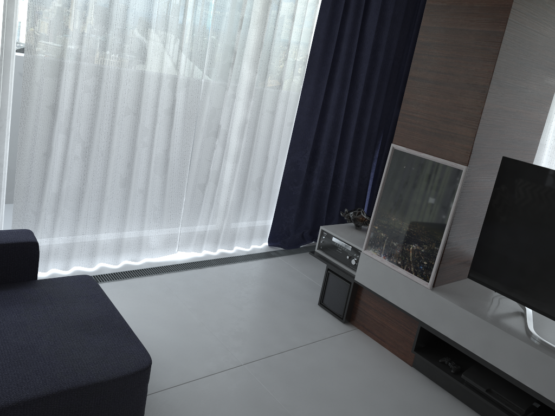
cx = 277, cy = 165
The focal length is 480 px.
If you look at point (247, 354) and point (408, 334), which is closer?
point (247, 354)

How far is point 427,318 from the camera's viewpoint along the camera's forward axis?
8.60 feet

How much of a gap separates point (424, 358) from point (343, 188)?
2153 millimetres

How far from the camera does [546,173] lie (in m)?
2.35

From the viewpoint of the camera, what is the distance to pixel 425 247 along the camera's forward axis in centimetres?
266

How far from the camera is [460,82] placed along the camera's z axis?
2.54m

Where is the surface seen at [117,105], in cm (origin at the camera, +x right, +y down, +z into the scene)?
(-100, -37, 298)

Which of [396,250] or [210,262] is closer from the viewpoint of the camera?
[396,250]

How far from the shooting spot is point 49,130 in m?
2.74

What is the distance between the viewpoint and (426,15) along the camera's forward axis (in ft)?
8.88

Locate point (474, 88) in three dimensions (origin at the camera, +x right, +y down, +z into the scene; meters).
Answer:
(1.02, -0.40, 2.48)

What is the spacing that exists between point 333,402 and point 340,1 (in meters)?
2.89

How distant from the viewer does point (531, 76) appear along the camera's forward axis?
2.67 metres

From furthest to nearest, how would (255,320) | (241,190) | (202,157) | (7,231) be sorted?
(241,190) → (202,157) → (255,320) → (7,231)

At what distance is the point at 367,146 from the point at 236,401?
291 cm

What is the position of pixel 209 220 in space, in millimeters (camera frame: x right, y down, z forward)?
(-520, 420, 3662)

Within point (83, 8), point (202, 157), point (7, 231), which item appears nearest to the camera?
point (7, 231)

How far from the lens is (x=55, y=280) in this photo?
2375 millimetres

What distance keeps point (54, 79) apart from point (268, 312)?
1.89 m

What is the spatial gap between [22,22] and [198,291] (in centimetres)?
194

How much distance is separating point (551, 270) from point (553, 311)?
20cm

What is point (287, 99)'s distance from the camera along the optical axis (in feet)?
12.5

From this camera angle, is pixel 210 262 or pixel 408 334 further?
pixel 210 262
